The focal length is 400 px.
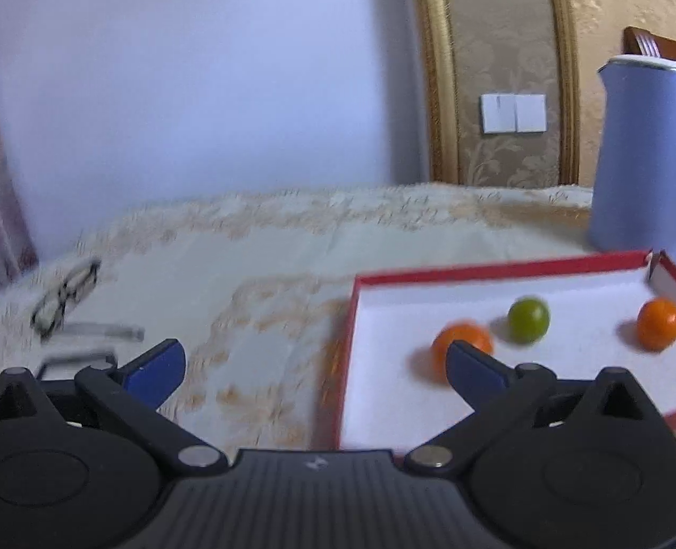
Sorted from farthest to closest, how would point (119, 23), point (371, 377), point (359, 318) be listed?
point (119, 23) → point (359, 318) → point (371, 377)

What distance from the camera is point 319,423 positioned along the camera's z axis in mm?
247

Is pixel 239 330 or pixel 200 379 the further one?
pixel 239 330

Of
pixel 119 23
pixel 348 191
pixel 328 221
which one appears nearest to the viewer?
pixel 328 221

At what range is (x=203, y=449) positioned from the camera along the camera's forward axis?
0.065 meters

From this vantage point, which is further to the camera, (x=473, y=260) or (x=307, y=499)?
(x=473, y=260)

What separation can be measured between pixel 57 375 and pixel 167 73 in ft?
2.659

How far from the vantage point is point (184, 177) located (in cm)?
94.7

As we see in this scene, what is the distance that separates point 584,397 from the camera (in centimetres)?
7.5

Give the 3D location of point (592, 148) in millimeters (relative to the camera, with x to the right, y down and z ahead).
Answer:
(691, -323, 869)

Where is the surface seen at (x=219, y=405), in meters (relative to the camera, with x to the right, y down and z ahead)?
(-0.084, 0.096, 0.268)

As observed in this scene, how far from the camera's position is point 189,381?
29.2cm

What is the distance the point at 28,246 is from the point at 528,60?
152.9 centimetres

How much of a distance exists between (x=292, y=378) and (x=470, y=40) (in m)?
0.811

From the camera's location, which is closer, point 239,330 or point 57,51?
point 239,330

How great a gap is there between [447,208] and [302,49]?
21.80 inches

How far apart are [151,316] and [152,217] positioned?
36.4cm

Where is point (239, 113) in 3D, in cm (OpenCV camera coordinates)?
(-23.6, -38.8, 88.1)

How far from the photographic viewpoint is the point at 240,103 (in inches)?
34.30

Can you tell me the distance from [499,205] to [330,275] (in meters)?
0.301

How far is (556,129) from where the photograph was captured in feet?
2.689

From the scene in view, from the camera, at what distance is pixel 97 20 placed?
737 millimetres

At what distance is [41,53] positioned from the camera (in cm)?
75.1
